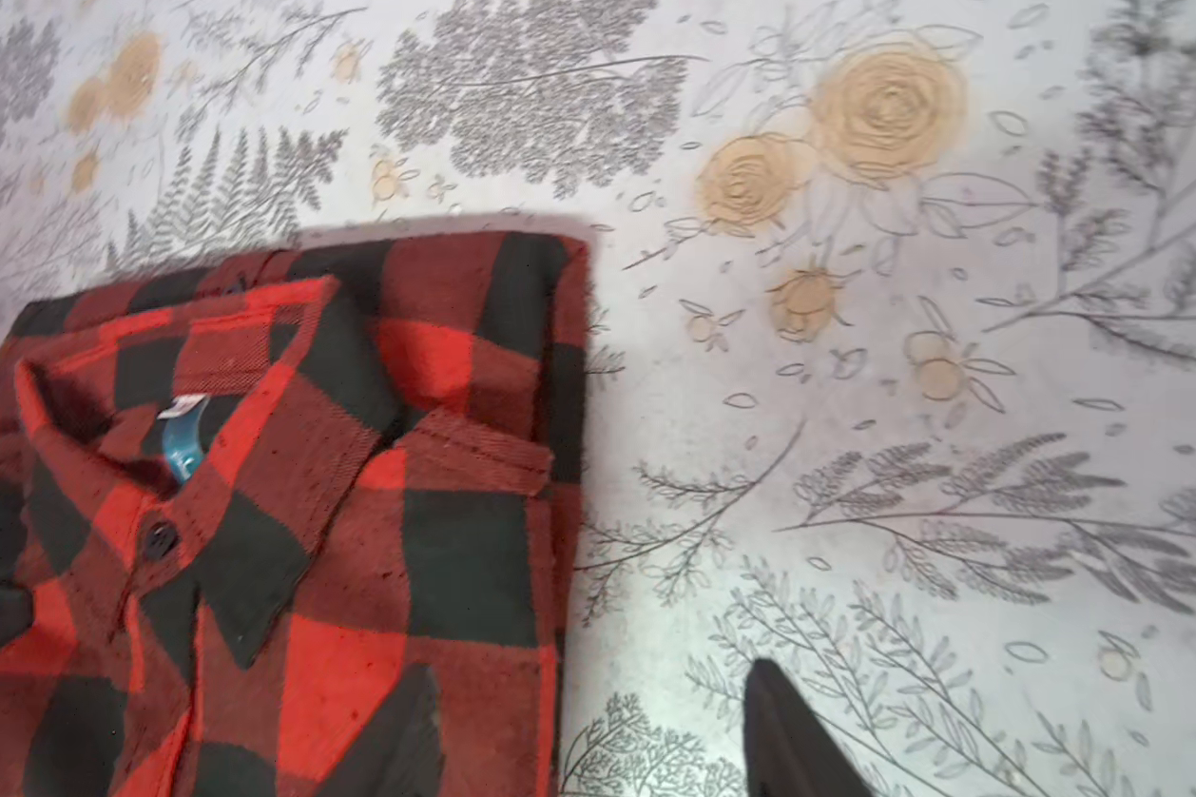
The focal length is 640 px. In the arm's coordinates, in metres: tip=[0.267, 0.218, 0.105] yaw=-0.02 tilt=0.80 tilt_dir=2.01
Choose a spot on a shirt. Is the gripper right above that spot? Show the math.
Shirt: pixel (365, 534)
Where the gripper would land: (725, 606)
Gap right in the image: about -0.089 m
Gap up in the image: about 0.019 m
Image right, in the arm's axes = (cos(yaw), sin(yaw)) = (cos(-0.02), sin(-0.02)) = (1.000, -0.020)
Image up, in the arm's axes = (-sin(yaw), cos(yaw)) = (0.020, 1.000)
Move = gap right * image right + gap up * image up = -0.089 * (1.000, -0.020) + 0.019 * (0.020, 1.000) = (-0.089, 0.021) m
Goal = tip + move = (0.267, 0.218) + (-0.089, 0.021) = (0.178, 0.239) m
Length of the move = sqrt((-0.089)^2 + 0.021^2) = 0.091 m
Lined up (within 0.02 m)? 0.091 >= 0.02, so no
